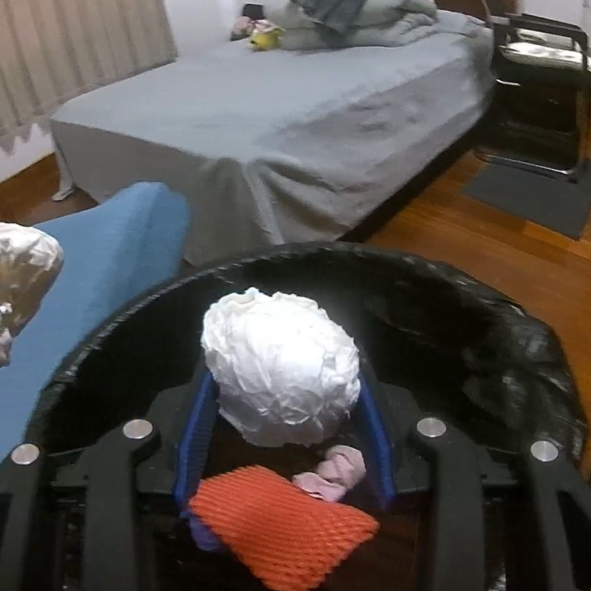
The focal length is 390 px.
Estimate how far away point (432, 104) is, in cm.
119.0
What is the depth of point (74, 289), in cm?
36.7
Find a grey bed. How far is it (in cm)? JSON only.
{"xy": [283, 121], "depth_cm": 80.9}
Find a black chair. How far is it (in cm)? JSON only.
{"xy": [542, 77], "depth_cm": 110.2}
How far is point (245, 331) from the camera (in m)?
0.106
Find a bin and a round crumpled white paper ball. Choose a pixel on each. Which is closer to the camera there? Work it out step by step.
Bin: at (504, 331), depth: about 21.2 cm
Round crumpled white paper ball: at (283, 367), depth: about 9.9 cm
Compare the depths: 9.9 < 21.2
Closer: round crumpled white paper ball
